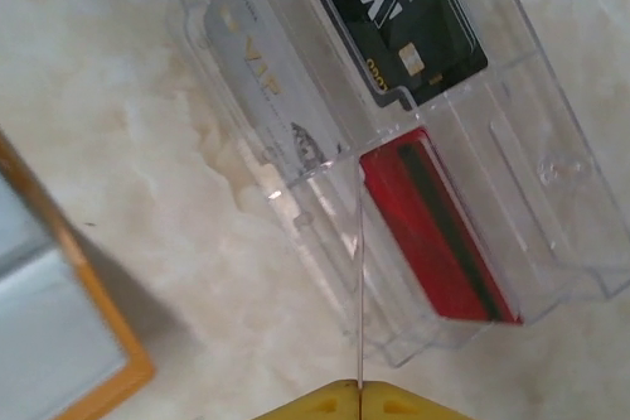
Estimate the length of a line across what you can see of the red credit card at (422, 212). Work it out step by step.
True size ≈ 9.0 cm
Edges: (388, 143), (477, 321)
Size in the image = √((477 − 388)² + (321 − 143)²) = 199 px
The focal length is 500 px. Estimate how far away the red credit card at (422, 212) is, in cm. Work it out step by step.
Depth = focal length × true size / size in the image = 500 × 9.0 / 199 = 22.6 cm
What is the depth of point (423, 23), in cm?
18.5
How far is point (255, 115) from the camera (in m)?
0.24
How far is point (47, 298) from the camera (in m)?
0.20
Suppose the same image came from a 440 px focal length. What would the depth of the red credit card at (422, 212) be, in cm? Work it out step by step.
Depth = focal length × true size / size in the image = 440 × 9.0 / 199 = 19.9 cm
